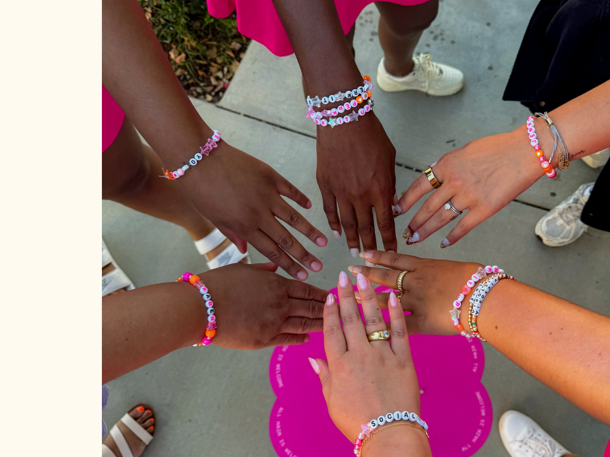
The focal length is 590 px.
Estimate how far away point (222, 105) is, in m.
1.78
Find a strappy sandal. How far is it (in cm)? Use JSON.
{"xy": [124, 446], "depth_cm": 138.4}
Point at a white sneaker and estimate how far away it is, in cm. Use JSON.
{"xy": [423, 77], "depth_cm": 169.6}
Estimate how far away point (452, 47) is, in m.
1.82
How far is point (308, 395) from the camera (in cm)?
143.9
